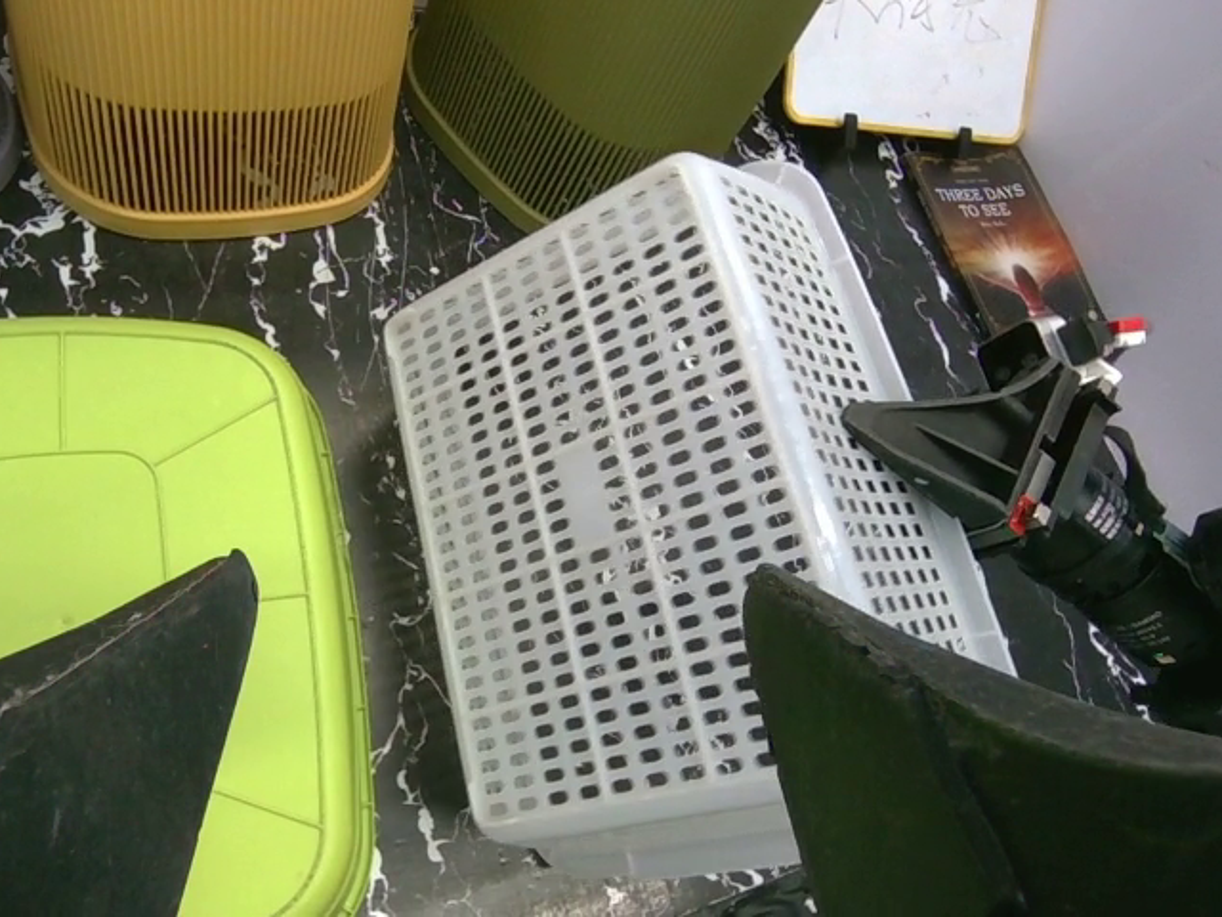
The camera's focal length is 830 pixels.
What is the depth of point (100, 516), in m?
0.388
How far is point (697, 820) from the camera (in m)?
0.312
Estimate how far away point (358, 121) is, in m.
0.516
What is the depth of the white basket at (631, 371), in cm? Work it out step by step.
True size ≈ 21.1 cm
Edges: (438, 626), (870, 455)
Apparent size = √((870 - 438)² + (626 - 455)²) = 465 px
Distance = focal length × true size / apparent size = 830 × 21.1 / 465 = 37.7 cm
